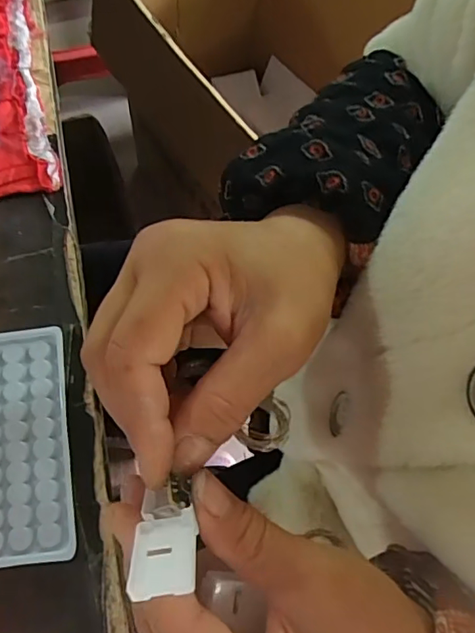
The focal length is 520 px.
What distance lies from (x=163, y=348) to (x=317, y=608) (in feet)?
0.332

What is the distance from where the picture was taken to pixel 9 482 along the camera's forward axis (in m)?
0.281

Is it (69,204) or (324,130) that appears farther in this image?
(69,204)

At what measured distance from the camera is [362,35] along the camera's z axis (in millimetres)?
1109

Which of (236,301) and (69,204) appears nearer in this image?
(236,301)

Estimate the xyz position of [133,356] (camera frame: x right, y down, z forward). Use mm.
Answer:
(-34, 13, 166)

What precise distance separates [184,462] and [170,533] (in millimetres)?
24

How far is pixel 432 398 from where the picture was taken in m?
0.211

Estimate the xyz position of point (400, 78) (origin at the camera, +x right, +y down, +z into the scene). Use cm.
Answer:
(8.8, -13.1, 30.1)

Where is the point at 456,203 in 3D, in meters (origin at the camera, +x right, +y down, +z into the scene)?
(0.077, -0.040, 0.199)

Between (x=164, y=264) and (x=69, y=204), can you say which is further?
(x=69, y=204)

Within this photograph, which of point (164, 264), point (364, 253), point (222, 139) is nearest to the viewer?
point (164, 264)

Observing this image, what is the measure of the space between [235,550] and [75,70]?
46.44 inches

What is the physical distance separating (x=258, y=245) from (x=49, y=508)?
7.66 inches

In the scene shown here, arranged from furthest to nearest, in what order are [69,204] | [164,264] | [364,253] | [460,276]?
1. [69,204]
2. [364,253]
3. [460,276]
4. [164,264]

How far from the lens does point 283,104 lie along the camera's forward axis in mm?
1072

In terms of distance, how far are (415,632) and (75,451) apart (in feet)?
0.620

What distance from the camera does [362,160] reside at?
243 mm

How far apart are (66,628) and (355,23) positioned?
3.764ft

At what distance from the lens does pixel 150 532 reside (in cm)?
16.6

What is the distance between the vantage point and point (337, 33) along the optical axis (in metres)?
1.087

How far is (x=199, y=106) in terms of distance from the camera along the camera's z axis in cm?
65.7

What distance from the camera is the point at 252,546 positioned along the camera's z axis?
0.177 metres
